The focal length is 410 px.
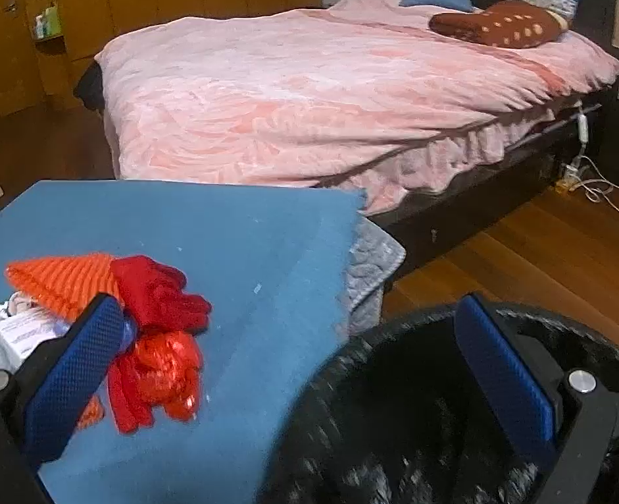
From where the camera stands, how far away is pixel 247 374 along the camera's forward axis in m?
0.334

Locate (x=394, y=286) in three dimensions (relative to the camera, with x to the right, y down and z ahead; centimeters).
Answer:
(23.0, 9.6, 108.4)

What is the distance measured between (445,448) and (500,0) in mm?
2123

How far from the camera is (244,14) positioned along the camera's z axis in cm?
291.0

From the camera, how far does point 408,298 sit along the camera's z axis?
3.440ft

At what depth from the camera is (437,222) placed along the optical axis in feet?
3.396

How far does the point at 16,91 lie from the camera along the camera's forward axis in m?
2.651

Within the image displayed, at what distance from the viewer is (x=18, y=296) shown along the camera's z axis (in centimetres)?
34.9

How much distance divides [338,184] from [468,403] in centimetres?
55.1

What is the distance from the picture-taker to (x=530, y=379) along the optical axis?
82mm

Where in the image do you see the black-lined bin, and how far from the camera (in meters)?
[420, 466], 0.377 meters

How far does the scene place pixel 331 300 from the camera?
0.406m

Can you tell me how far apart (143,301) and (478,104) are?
0.947 m

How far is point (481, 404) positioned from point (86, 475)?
0.358 meters

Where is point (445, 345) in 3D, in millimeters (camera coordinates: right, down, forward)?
(126, 90, 357)

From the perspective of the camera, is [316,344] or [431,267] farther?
[431,267]

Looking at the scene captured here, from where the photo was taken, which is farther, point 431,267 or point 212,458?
point 431,267

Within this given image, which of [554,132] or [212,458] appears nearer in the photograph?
[212,458]
